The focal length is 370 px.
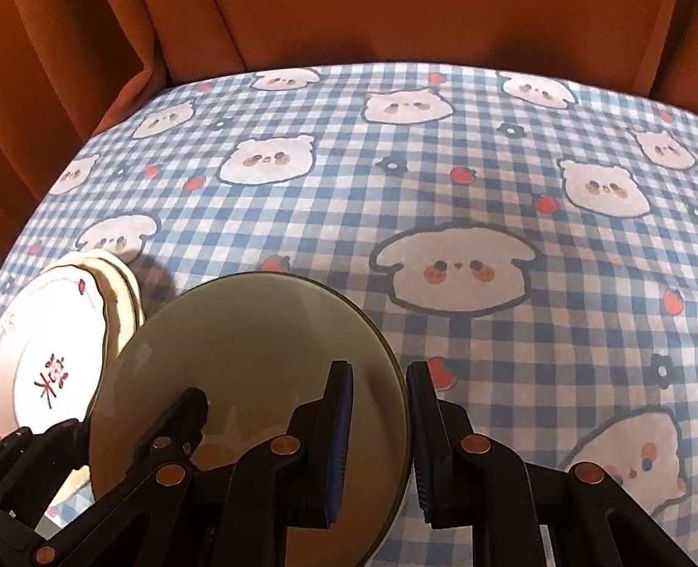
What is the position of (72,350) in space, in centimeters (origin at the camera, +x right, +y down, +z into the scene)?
(-21.9, 5.3, 23.1)

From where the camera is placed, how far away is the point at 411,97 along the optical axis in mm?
401

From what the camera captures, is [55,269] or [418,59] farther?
[418,59]

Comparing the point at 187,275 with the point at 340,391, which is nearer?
the point at 340,391

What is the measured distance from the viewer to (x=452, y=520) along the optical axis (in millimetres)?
62

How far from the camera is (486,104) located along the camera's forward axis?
38.1cm

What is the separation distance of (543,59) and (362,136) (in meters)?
0.291

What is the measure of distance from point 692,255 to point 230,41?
63.1 cm

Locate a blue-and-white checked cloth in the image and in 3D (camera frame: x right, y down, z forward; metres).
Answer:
[561,289], at (0.156, 0.005, 0.244)

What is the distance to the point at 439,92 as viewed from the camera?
0.404 metres

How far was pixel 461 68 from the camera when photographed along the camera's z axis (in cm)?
41.8

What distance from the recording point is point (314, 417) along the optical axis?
3.60 inches

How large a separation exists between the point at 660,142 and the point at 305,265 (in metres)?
0.466

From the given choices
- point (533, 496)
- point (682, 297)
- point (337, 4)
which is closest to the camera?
point (533, 496)

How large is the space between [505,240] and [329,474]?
24.9cm

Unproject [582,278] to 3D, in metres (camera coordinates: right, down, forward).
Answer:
(0.178, -0.004, 0.245)

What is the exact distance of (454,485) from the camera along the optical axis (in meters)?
0.067

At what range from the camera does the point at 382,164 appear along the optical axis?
0.336 m
